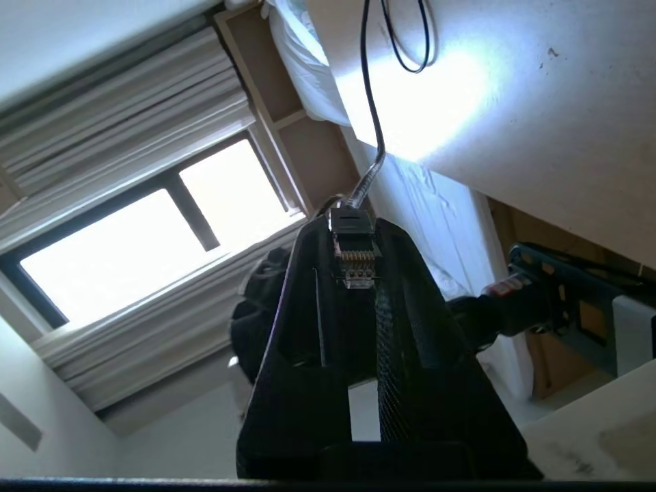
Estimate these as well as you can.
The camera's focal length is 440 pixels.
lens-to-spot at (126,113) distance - 2.23 meters
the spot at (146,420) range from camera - 3.03 meters
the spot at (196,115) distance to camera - 2.32 meters
